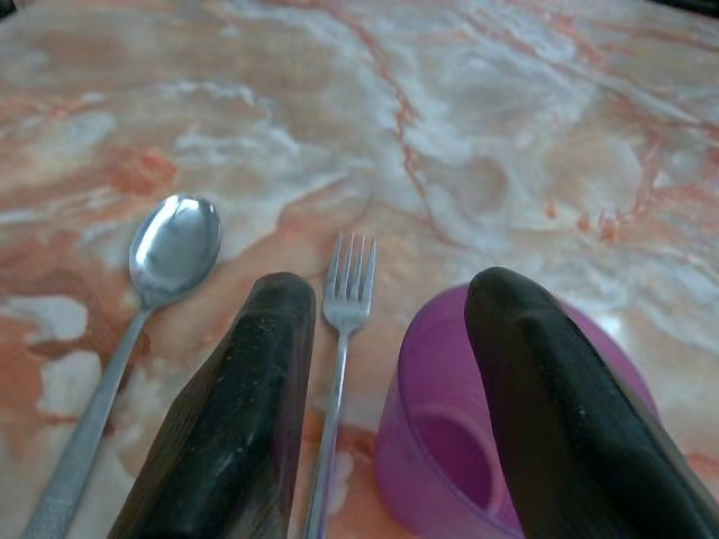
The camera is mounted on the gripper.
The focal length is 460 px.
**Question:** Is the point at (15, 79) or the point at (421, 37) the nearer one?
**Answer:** point at (15, 79)

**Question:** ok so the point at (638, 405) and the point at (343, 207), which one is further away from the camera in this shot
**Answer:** point at (343, 207)

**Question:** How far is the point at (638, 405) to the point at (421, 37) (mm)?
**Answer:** 479

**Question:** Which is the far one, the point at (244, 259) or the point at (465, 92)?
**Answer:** point at (465, 92)

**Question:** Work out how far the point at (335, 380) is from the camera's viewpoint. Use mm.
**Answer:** 204

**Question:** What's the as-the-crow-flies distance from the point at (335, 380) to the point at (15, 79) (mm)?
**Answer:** 299

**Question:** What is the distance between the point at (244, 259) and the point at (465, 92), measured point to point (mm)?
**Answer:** 273

